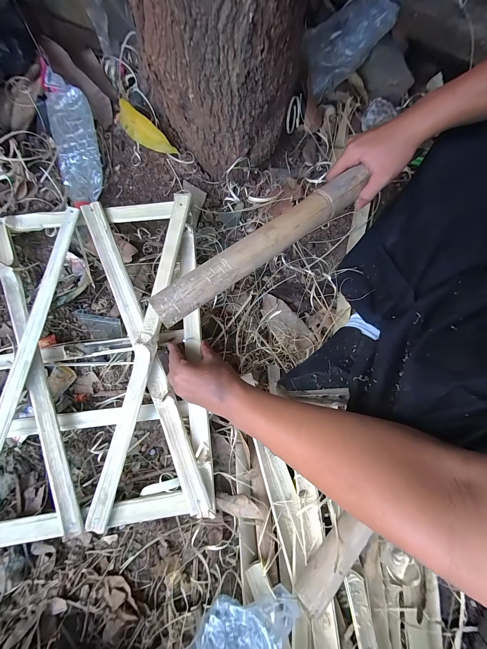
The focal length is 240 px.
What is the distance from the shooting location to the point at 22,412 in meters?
0.379

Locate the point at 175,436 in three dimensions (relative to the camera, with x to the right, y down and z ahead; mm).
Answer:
(-100, 164, 355)

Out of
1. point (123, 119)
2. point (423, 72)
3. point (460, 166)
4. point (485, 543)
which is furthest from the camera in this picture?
point (423, 72)

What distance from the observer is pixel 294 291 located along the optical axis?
0.443 meters

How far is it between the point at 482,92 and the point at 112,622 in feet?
2.630

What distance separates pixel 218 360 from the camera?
33.7 centimetres

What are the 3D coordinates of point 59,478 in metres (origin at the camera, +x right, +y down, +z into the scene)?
(-0.253, 0.212, 0.335)

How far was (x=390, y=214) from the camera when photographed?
1.330 feet

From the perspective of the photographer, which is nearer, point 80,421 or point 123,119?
point 80,421

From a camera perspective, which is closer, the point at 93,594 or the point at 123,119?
the point at 93,594

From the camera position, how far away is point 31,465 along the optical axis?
0.370 metres

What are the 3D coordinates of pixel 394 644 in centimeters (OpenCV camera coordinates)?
(20.1, 42.4, 32.2)

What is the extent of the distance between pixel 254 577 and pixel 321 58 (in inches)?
36.66

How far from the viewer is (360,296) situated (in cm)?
38.0

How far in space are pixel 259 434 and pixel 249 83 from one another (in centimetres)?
43.2

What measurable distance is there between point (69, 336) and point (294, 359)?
0.386 meters

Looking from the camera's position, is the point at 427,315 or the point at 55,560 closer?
the point at 427,315

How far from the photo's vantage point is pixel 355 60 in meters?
0.492

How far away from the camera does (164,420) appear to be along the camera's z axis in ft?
1.179

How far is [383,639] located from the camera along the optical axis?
1.039 feet

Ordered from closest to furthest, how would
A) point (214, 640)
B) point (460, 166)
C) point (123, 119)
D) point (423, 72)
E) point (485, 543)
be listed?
1. point (485, 543)
2. point (214, 640)
3. point (460, 166)
4. point (123, 119)
5. point (423, 72)

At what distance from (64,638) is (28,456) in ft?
0.765

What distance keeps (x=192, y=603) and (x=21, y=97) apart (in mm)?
882
